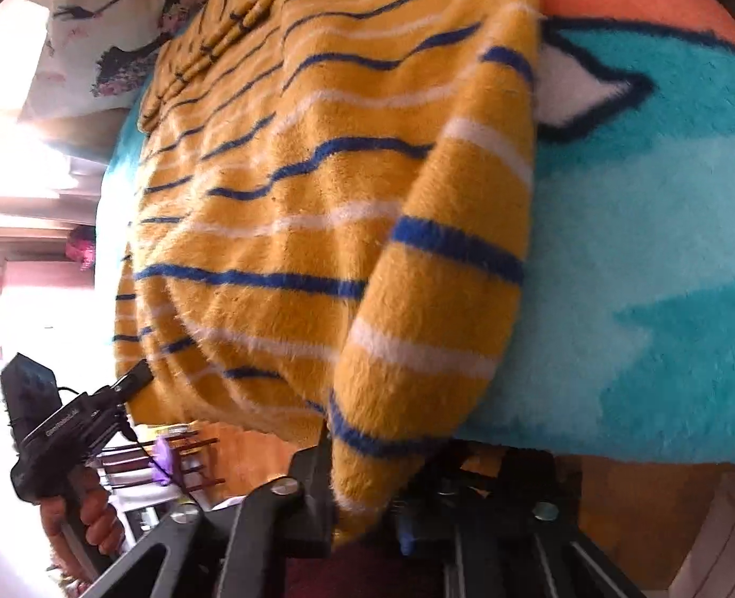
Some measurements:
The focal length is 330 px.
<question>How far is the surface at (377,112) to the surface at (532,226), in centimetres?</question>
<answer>5.6 centimetres</answer>
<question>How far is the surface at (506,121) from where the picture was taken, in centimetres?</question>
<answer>5.6 centimetres</answer>
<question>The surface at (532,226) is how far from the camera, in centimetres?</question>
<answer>7.5 centimetres</answer>
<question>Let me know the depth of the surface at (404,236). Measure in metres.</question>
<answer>0.060 metres</answer>
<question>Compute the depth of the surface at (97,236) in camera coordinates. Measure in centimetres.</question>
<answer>52.8 centimetres</answer>
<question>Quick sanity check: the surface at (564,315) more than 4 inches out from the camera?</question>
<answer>no</answer>
